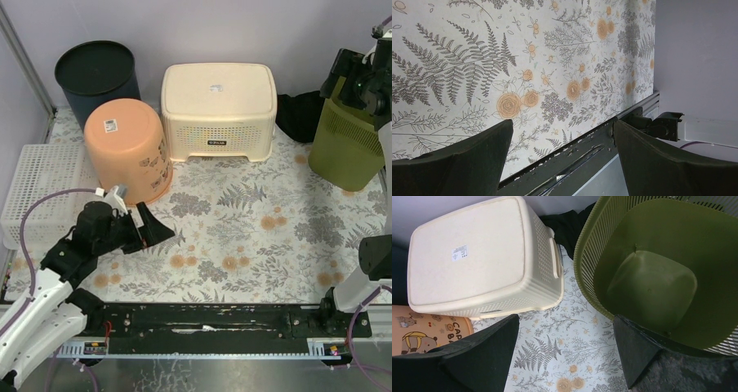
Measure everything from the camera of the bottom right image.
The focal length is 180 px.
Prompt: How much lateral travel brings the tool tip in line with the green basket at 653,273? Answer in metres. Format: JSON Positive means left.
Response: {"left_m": -0.234}

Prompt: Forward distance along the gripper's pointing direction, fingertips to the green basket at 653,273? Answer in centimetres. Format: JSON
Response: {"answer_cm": 26.8}

